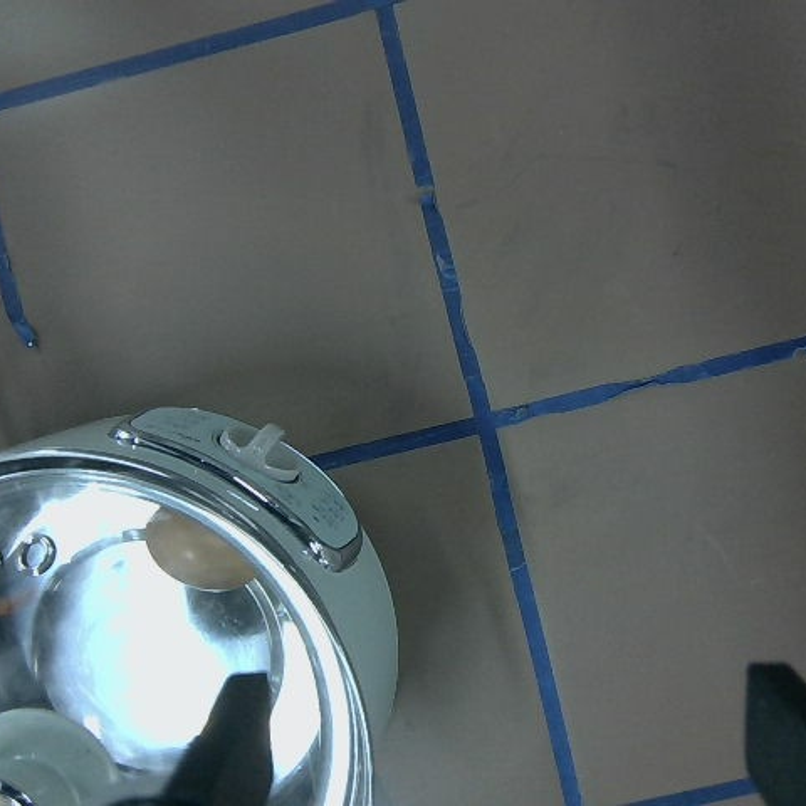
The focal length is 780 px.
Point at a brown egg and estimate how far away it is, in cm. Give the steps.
Pixel: (185, 549)
Edge pixels: (147, 524), (240, 585)
Span in pixels = √((240 - 147)² + (585 - 524)²) = 111 px
Real span ≈ 5.3 cm
Distance from the camera = focal length × real span / span in pixels = 780 × 5.3 / 111 = 37.2 cm
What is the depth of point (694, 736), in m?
0.437
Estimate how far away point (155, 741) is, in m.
0.402
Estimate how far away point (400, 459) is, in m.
0.433
